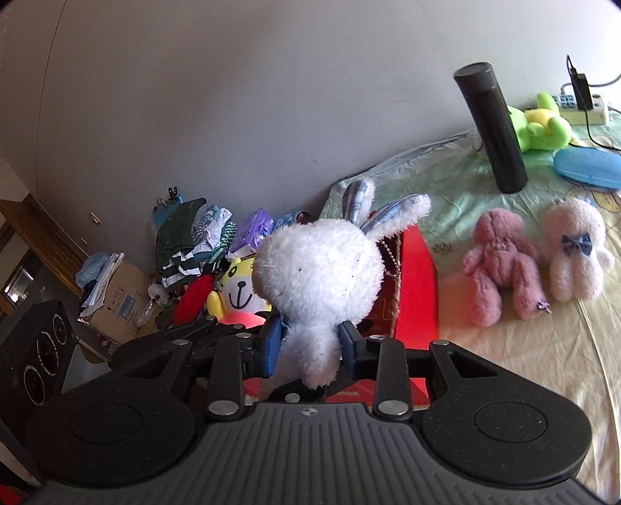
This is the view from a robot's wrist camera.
I need to know which of the point at [537, 213] and the white plush rabbit @ [316, 268] is farther from the camera.
point at [537, 213]

Depth to the black flask, please. (Unit: centimeters)
32.5

Let me know the depth of the pink bear @ [501, 262]. (Unit: centimeters)
28.0

